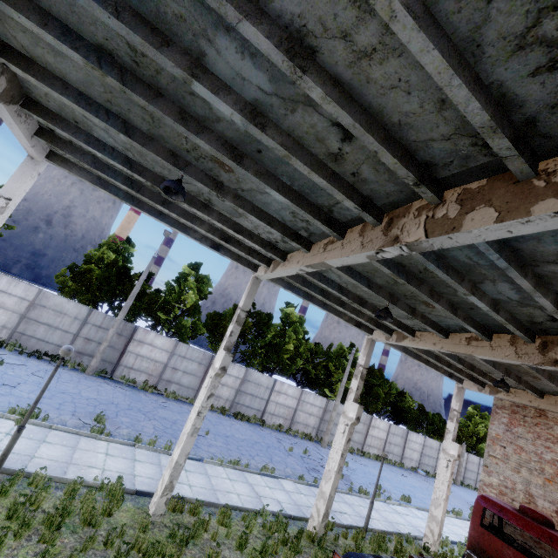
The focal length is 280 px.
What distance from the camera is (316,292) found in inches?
385

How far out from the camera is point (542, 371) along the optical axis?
31.0 ft

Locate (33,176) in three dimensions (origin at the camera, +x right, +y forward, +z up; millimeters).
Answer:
(-6512, 7402, 2718)

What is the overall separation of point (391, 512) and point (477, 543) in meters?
7.76

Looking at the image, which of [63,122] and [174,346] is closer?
[63,122]

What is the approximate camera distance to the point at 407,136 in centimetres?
367

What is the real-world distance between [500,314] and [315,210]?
518cm

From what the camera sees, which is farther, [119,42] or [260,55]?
[119,42]

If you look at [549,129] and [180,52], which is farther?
[180,52]

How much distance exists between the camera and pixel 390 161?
12.5 feet

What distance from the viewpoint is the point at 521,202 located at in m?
3.12

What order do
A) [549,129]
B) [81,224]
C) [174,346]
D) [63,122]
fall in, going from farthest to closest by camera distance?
[81,224] > [174,346] > [63,122] > [549,129]

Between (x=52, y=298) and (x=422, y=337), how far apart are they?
827 inches

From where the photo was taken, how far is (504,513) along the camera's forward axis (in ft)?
30.1

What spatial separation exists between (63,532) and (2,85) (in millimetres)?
9272

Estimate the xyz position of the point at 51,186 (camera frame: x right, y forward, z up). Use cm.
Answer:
(-5866, 7206, 2398)

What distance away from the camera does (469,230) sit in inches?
139

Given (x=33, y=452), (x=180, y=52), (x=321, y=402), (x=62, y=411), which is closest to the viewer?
(x=180, y=52)

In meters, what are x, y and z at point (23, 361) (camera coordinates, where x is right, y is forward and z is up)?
(-13.99, 15.25, -4.50)

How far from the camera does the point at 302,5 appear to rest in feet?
9.14

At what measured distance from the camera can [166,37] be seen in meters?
3.59

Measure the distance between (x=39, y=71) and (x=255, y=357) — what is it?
78.9 ft

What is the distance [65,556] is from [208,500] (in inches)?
179
